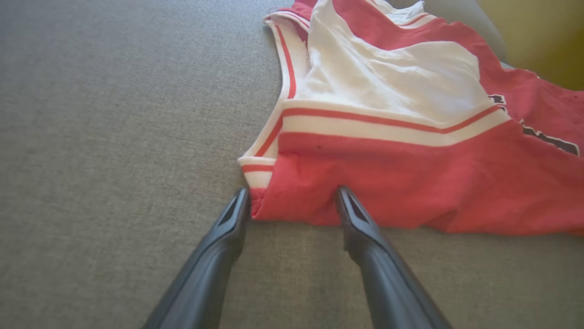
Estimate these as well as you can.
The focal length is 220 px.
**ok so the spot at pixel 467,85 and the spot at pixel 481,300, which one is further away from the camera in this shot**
spot at pixel 467,85

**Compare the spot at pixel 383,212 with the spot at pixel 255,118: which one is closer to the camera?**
spot at pixel 383,212

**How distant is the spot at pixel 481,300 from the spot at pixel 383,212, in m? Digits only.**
0.072

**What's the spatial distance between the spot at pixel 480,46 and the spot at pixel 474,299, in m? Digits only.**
0.237

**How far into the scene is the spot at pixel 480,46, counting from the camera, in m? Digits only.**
0.219

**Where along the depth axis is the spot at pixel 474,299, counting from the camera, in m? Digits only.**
0.108

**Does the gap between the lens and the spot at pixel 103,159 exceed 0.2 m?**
no

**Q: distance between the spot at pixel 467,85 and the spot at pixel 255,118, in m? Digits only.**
0.139

